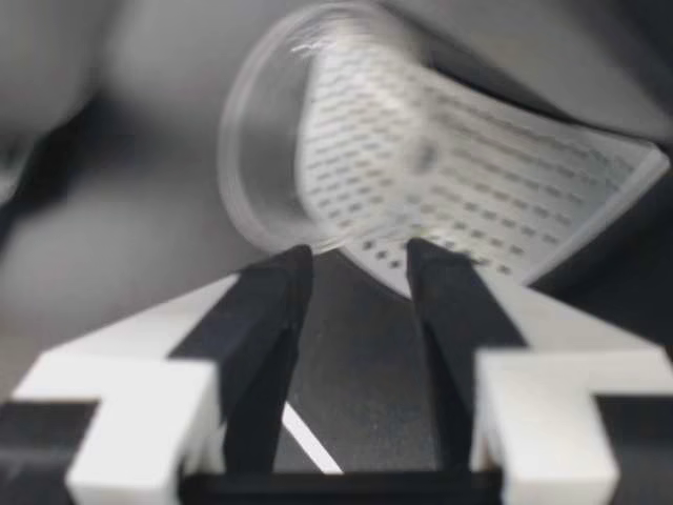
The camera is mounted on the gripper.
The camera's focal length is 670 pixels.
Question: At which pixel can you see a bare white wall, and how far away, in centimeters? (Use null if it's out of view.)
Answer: null

